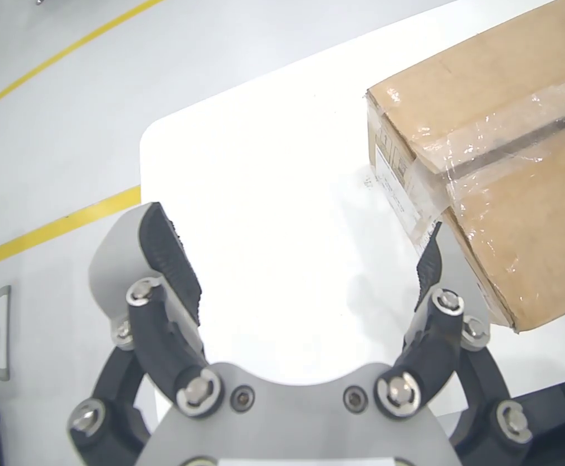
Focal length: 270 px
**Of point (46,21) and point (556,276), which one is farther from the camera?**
point (46,21)

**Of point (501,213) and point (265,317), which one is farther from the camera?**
point (265,317)

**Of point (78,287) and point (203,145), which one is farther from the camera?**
point (78,287)

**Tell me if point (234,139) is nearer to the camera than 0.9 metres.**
yes

